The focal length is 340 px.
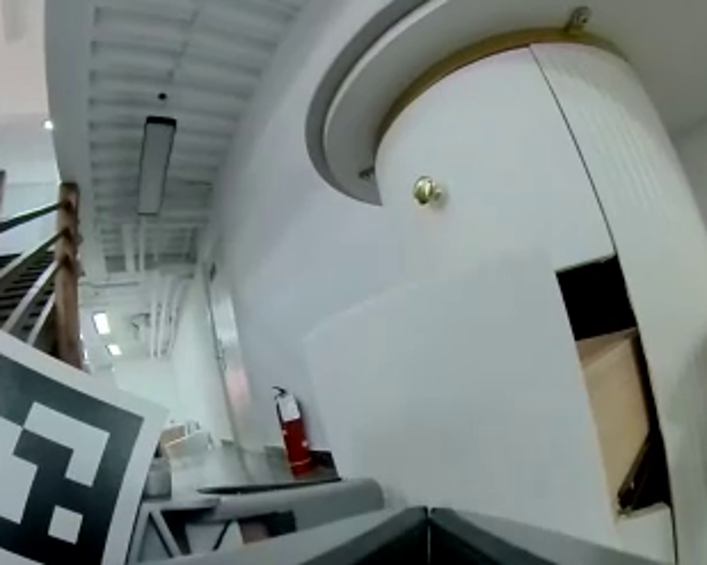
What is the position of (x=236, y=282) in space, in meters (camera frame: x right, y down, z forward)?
(-0.950, -0.013, 2.882)

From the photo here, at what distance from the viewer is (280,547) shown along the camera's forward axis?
68 millimetres

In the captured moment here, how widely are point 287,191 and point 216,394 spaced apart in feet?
9.774

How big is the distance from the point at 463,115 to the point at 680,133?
516 millimetres

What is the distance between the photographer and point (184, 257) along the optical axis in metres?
4.554

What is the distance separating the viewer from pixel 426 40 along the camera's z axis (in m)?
0.308

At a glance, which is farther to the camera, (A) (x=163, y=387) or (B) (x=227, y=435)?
(A) (x=163, y=387)

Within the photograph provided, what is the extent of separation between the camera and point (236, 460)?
272.9 centimetres

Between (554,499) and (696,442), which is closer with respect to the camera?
(554,499)

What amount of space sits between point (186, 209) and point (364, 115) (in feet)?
11.739

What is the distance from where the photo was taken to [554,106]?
10.39 inches

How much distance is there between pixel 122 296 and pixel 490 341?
18.741 feet

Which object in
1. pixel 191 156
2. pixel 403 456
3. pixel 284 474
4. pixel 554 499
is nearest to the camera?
pixel 554 499

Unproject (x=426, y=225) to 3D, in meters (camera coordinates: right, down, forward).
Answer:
(0.069, -0.057, 0.333)

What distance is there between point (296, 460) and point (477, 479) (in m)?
1.903

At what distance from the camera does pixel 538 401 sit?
13.0cm

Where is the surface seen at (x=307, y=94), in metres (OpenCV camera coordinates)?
(-0.264, -0.973, 1.782)

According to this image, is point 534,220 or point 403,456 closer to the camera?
point 403,456

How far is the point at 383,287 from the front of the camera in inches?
49.52

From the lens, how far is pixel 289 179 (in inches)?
76.83

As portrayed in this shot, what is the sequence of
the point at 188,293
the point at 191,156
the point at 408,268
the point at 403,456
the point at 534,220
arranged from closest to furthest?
1. the point at 403,456
2. the point at 534,220
3. the point at 408,268
4. the point at 191,156
5. the point at 188,293

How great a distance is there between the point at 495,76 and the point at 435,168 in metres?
0.105

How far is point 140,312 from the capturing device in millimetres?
4885
